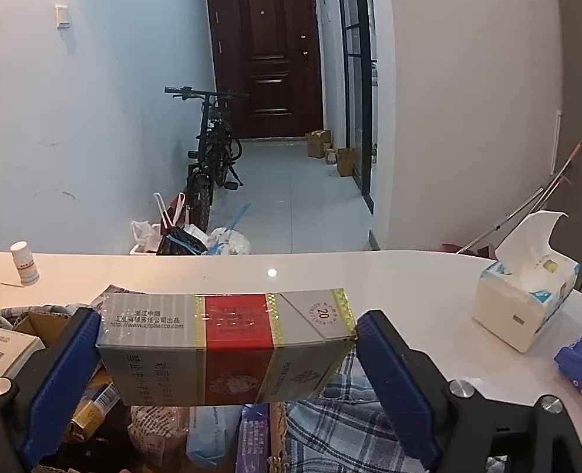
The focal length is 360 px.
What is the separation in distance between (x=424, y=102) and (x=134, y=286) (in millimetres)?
1369

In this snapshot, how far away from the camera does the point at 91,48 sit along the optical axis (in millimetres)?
1200

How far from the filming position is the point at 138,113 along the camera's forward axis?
174.6 cm

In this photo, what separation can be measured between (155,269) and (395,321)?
0.328 metres

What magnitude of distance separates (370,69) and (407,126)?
1.044m

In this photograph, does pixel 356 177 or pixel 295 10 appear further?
pixel 295 10

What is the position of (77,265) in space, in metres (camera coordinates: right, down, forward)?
(-0.327, 0.049, 0.487)

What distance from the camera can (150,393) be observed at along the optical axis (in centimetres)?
11.7

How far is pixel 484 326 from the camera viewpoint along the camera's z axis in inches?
14.42

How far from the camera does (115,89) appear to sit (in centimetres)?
145.7

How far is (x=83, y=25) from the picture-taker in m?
1.107

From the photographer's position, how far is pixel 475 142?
145.6 cm

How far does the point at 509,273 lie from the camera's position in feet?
1.126

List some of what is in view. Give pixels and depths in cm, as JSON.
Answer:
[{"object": "white table", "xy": [345, 275], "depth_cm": 47.2}, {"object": "tissue box", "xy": [521, 299], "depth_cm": 31.7}]

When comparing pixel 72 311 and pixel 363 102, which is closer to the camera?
pixel 72 311

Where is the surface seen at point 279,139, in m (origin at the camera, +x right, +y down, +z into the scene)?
(-0.120, -1.117, 4.083)

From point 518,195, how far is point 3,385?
197.3 centimetres

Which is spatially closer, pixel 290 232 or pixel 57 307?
pixel 57 307
